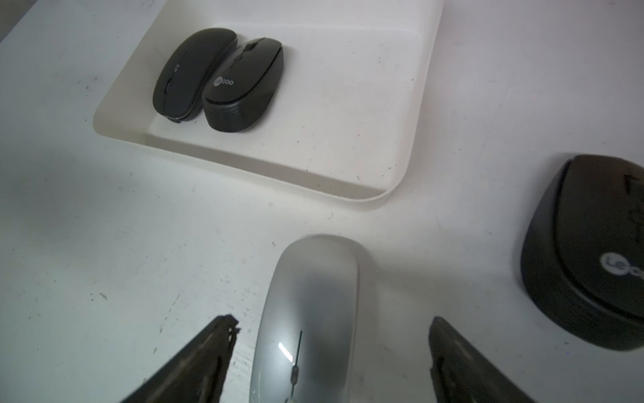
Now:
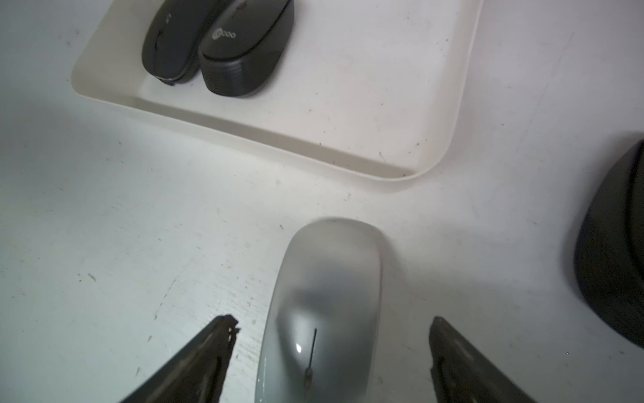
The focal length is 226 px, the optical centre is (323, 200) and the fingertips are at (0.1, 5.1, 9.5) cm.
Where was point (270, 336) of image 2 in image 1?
[263, 341]
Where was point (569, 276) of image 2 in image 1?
[518, 279]
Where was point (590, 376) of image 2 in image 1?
[540, 365]
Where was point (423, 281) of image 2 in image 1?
[397, 287]
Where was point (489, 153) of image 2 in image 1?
[449, 174]
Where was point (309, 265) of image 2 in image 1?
[297, 277]
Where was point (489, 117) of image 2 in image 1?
[449, 143]
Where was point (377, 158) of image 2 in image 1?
[355, 181]
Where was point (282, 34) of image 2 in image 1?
[274, 79]
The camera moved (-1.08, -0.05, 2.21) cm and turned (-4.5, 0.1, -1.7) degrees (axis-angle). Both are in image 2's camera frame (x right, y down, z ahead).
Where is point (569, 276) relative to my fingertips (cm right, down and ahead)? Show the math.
In image 1: (518, 279)
Lens distortion: small
With the camera's turn undone = (518, 279) rotated by (4.5, -0.1, 1.7) degrees = (510, 265)
Parallax in x = 510 - 569 = -59 px
Pixels from centre = 510 - 323 = 187 px
Depth = (focal length * move right - pixels from centre * move ahead) / parallax = (226 * (-1.08) - 187 * 2.21) / (-59) = (-244.08 - 413.27) / (-59) = -657.35 / (-59) = 11.1 cm
Right of the camera ~ 12.1 cm
Down from the camera ~ 3.5 cm
From the fingertips = (right, down, depth) - fingertips = (12.1, 3.5, 11.1) - (0.1, 5.1, 9.5) = (12.0, -1.6, 1.6) cm
Is that point where the fingertips would close? no
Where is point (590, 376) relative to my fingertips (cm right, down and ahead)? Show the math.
In image 1: (540, 365)
Lens distortion: small
With the camera's turn undone = (540, 365) rotated by (4.5, -0.1, 1.7) degrees = (523, 345)
Parallax in x = 523 - 590 = -67 px
Pixels from centre = 523 - 323 = 200 px
Depth = (focal length * move right - pixels from centre * move ahead) / parallax = (226 * (-1.08) - 200 * 2.21) / (-67) = (-244.08 - 442) / (-67) = -686.08 / (-67) = 10.2 cm
Right of the camera ~ 12.1 cm
Down from the camera ~ 7.5 cm
From the fingertips = (right, down, depth) - fingertips = (12.1, 7.5, 10.2) - (0.1, 5.1, 9.5) = (12.0, 2.4, 0.7) cm
Is that point where the fingertips would close? no
